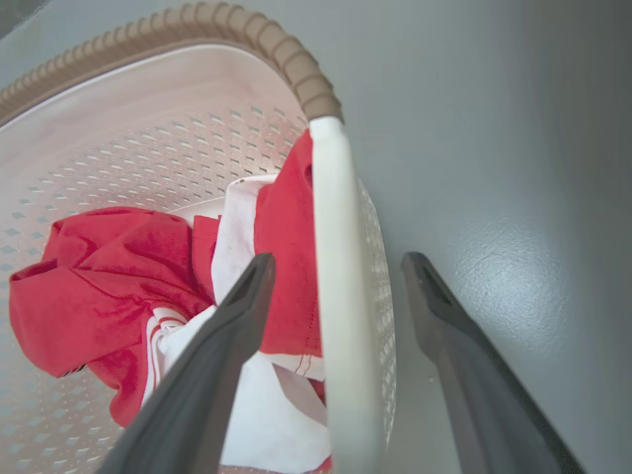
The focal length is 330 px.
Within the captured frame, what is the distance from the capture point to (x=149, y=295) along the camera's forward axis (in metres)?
0.20

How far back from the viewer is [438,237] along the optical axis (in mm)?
204

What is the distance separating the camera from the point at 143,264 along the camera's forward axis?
205 millimetres

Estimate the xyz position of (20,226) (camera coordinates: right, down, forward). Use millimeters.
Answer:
(-205, -8, 223)

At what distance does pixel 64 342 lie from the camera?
7.78 inches

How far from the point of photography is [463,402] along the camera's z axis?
0.07m

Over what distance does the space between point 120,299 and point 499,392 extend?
8.10 inches

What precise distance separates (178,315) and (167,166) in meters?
0.10

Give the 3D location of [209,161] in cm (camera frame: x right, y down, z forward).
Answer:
(-7.0, -5.0, 21.4)

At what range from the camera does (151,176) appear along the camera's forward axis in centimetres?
22.8

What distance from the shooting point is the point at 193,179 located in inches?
9.10

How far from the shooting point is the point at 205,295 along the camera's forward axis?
225 mm

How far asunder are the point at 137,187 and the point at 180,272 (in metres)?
0.07

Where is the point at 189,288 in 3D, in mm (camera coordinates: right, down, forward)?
(-86, 35, 222)

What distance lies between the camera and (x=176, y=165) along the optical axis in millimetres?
220
